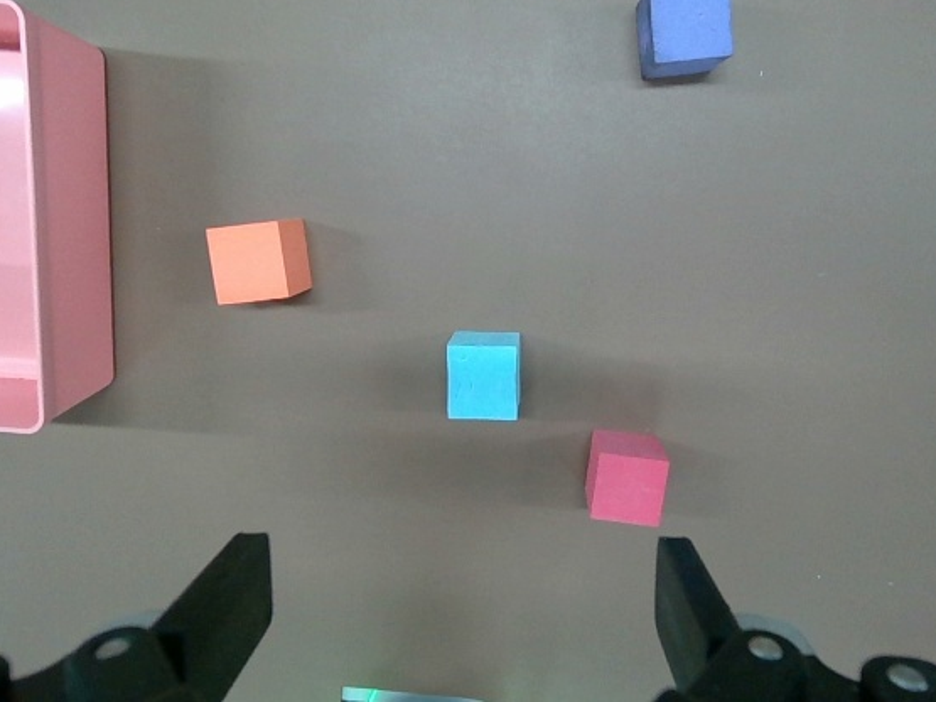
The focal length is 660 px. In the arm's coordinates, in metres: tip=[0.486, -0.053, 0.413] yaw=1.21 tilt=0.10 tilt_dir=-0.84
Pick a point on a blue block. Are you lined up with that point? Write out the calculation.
Blue block: pixel (683, 14)
Going straight down, the gripper lands at: (518, 289)
Error right in the picture ≈ 0.129 m
Error up in the picture ≈ 0.212 m
Picture right, in the arm's axes = (cos(yaw), sin(yaw)) = (cos(1.21), sin(1.21)) = (0.353, 0.936)
Picture up, in the arm's axes = (-sin(yaw), cos(yaw)) = (-0.936, 0.353)
Move = error right × picture right + error up × picture up = 0.129 × (0.353, 0.936) + 0.212 × (-0.936, 0.353) = (-0.153, 0.196) m
Goal = tip + move = (0.486, -0.053) + (-0.153, 0.196) = (0.333, 0.143) m
Length of the move = √((-0.153)² + 0.196²) = 0.249 m
Lined up (within 0.02 m)? 0.249 ≥ 0.02, so no
